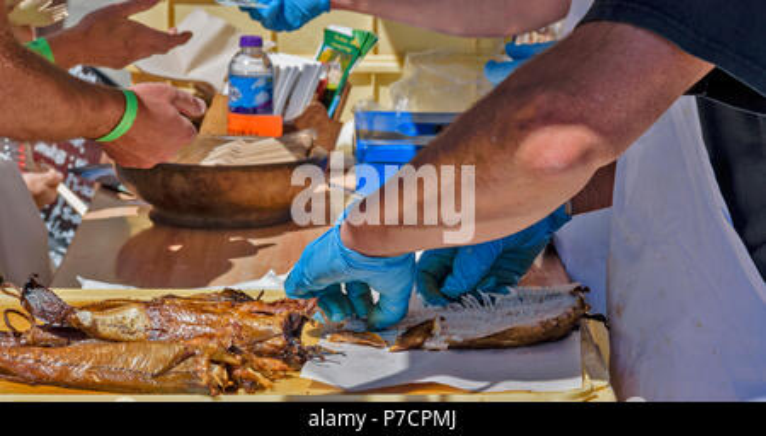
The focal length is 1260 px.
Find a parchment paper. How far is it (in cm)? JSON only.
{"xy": [455, 368], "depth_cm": 153.7}
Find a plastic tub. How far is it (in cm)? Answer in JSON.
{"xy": [392, 142], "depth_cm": 223.4}
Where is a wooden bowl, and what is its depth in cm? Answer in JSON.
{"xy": [218, 189], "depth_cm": 210.2}
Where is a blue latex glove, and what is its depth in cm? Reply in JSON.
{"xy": [484, 263], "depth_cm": 166.8}
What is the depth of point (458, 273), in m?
1.67
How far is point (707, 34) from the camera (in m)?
1.25
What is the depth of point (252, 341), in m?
1.57
